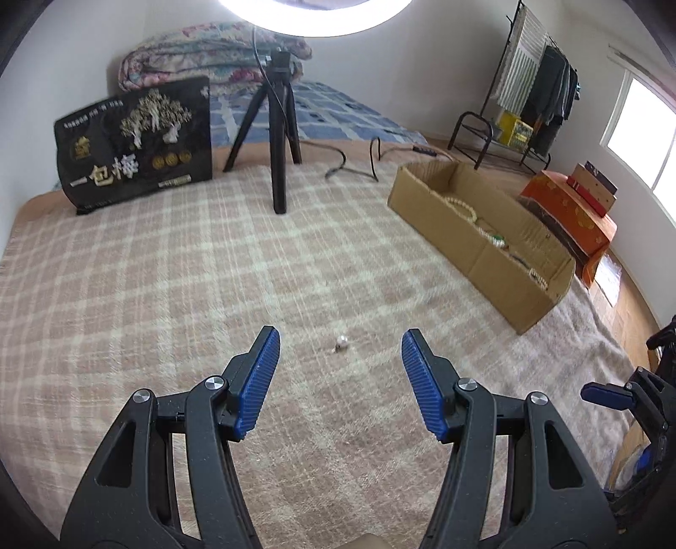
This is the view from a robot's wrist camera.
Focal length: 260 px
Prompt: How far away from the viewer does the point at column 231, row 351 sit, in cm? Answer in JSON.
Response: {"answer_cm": 17.3}

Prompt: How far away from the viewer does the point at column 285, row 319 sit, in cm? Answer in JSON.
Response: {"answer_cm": 20.2}

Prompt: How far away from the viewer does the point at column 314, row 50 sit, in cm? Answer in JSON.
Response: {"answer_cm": 109.7}

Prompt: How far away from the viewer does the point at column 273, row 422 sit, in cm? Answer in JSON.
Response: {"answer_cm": 14.5}

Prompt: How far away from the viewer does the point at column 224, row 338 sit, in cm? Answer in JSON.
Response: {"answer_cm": 17.9}

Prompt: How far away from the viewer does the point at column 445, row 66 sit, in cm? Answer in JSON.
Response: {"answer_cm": 139.2}

